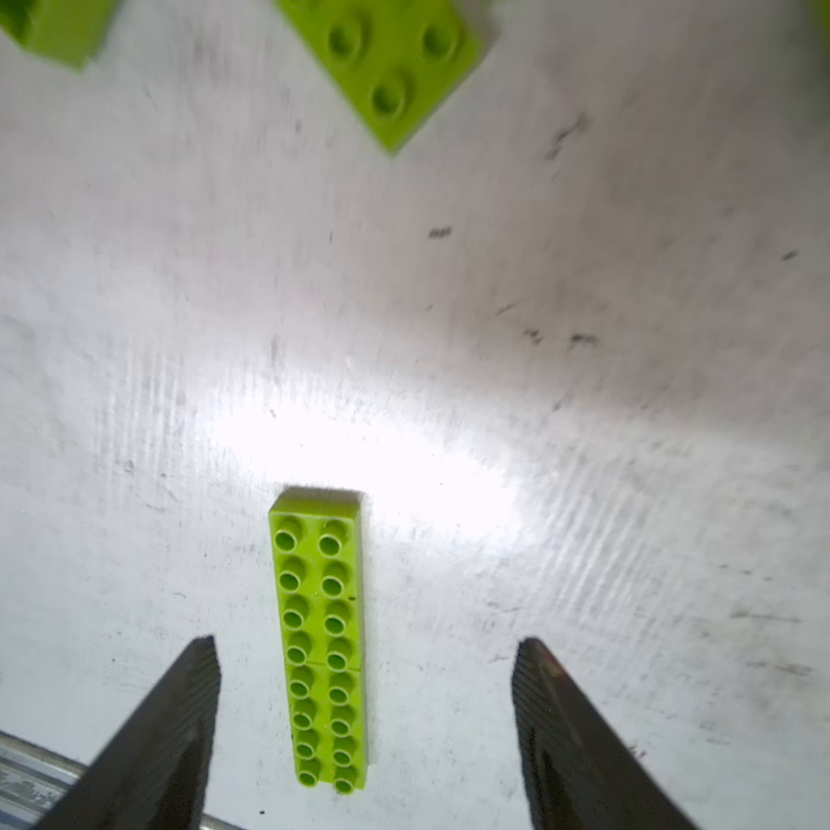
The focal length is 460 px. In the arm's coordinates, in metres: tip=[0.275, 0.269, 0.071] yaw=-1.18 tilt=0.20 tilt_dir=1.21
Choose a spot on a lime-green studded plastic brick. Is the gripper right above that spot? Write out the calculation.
Lime-green studded plastic brick: pixel (317, 526)
Where the gripper would land: (399, 497)
Error right in the picture ≈ -0.028 m
Error up in the picture ≈ -0.008 m
Picture right, in the arm's axes = (cos(yaw), sin(yaw)) = (cos(-1.18), sin(-1.18)) = (0.381, -0.925)
Picture up, in the arm's axes = (-sin(yaw), cos(yaw)) = (0.925, 0.381)
Move = error right × picture right + error up × picture up = -0.028 × (0.381, -0.925) + (-0.008) × (0.925, 0.381) = (-0.018, 0.023) m
Target = tip + move = (0.275, 0.269) + (-0.018, 0.023) = (0.257, 0.292) m
Distance to move = √((-0.018)² + 0.023²) = 0.029 m
Lined up (within 0.02 m)? 0.029 ≥ 0.02, so no
